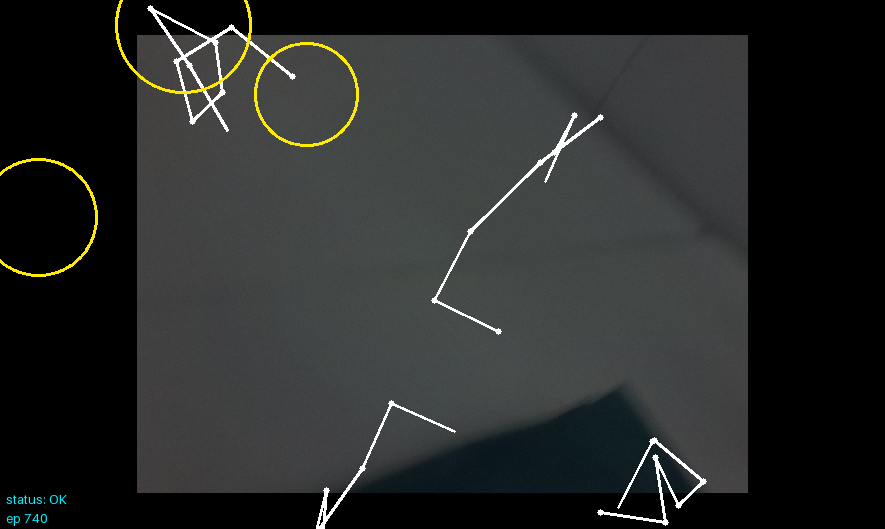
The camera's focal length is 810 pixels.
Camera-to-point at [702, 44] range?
approx. 34.7 inches
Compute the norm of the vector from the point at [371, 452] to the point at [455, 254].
approx. 9.0 inches
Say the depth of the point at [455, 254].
approx. 23.8 inches
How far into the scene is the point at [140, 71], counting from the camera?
approx. 23.2 inches
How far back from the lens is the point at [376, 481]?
approx. 15.4 inches
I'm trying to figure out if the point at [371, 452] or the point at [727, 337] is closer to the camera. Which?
the point at [371, 452]
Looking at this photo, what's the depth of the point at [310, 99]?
approx. 27.1 inches
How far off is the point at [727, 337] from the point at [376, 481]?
approx. 16.9 inches
